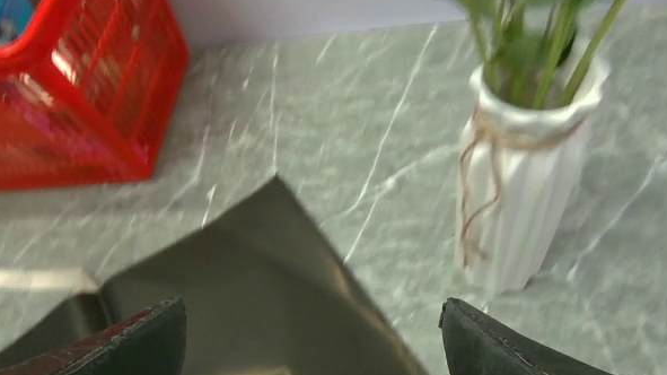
Question: Find: distance between gripper tips and the vase.
Answer: 0.19 m

